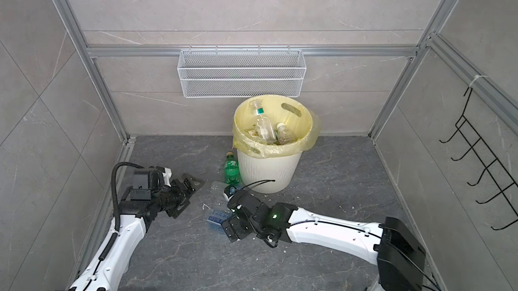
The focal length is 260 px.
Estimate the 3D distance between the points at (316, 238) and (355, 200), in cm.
56.6
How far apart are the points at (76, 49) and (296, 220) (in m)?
0.92
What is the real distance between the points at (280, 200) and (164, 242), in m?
0.46
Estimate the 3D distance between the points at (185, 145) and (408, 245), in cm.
93.6
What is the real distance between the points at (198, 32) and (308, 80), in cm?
46.7
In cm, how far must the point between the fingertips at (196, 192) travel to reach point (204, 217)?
13.3
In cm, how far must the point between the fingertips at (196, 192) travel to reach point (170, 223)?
21.1
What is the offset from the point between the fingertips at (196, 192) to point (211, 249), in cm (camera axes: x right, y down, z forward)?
4.0, 20.4, 6.3
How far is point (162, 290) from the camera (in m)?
0.81
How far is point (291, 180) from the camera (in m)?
1.06
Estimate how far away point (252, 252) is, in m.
0.88
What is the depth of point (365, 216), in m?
0.97
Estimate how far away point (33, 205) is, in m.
0.72
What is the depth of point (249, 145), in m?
0.80
